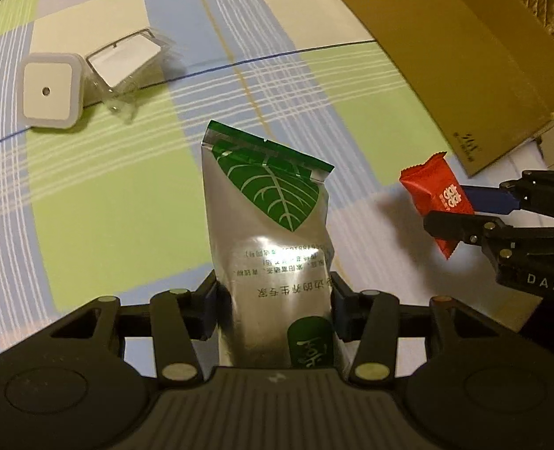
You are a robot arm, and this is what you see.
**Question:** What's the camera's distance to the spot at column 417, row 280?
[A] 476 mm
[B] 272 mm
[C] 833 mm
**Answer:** B

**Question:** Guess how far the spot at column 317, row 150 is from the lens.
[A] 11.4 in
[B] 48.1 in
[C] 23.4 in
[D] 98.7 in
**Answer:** A

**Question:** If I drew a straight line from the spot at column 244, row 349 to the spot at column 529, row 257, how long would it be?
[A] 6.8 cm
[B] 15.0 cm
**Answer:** B

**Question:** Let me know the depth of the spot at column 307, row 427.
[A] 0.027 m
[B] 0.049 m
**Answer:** B

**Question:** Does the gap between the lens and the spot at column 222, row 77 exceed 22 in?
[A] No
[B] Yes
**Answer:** A

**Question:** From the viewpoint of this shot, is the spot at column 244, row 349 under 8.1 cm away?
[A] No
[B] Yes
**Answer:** A

